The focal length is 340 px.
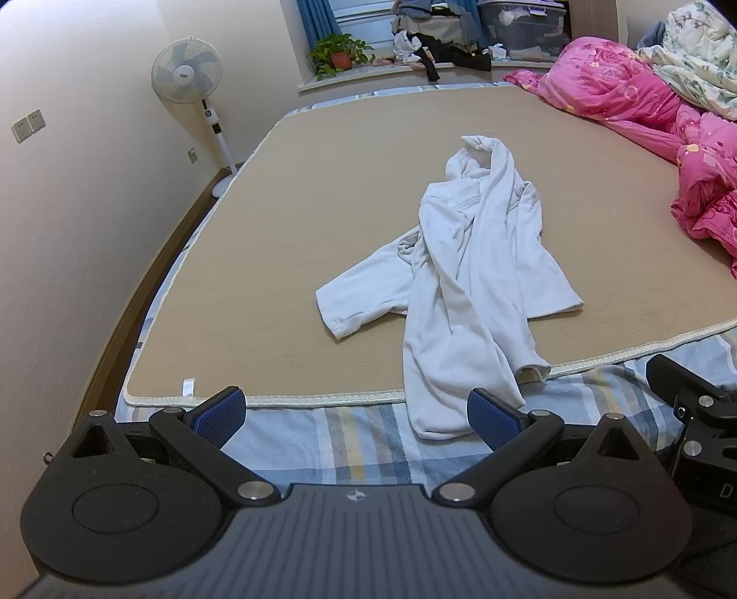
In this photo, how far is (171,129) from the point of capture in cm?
159.1

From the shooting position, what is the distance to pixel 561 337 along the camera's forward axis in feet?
1.20

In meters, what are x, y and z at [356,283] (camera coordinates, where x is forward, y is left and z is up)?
(0.446, 0.006, 0.041)

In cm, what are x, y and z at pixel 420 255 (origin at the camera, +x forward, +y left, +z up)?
(45.4, -8.1, 8.1)

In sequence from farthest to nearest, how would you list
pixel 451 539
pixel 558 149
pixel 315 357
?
pixel 558 149 > pixel 315 357 > pixel 451 539

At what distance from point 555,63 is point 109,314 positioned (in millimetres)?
2229

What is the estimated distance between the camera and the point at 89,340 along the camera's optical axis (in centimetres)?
112.7

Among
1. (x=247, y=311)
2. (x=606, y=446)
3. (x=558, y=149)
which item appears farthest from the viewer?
(x=558, y=149)

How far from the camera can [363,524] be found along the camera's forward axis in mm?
52

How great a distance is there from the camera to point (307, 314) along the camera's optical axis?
1.553 feet

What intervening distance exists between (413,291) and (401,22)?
2.25m

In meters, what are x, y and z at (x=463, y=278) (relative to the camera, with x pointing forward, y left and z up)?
(0.409, -0.127, 0.046)

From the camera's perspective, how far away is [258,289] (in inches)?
21.06

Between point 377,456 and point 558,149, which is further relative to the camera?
point 558,149

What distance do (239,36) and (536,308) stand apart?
2.19 meters

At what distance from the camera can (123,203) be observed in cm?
132.3

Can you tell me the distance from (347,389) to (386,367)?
52 mm

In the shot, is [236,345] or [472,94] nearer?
[236,345]

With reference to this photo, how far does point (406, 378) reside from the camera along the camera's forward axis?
0.35 m

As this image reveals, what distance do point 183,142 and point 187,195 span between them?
353mm

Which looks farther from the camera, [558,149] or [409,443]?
[558,149]

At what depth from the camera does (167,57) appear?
1248 mm

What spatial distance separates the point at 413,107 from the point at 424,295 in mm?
1051
